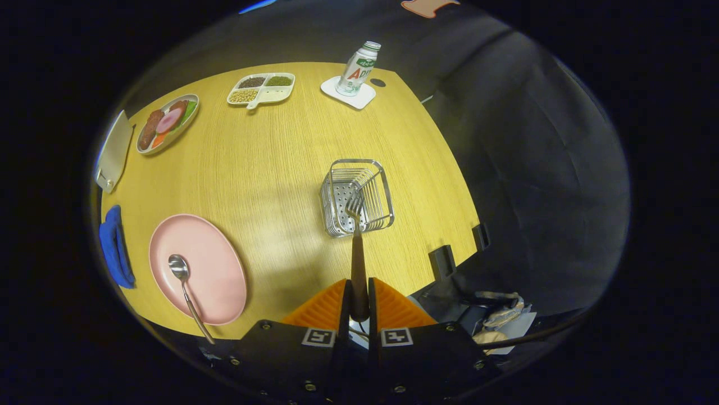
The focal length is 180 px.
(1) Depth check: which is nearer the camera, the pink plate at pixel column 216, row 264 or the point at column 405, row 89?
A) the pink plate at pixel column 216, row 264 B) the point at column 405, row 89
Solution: A)
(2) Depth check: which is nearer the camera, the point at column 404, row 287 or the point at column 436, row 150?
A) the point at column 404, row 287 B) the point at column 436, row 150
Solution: A)
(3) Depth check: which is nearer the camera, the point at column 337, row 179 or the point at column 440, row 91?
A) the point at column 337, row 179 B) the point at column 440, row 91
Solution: A)
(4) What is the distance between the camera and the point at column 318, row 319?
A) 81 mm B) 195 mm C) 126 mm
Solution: A)
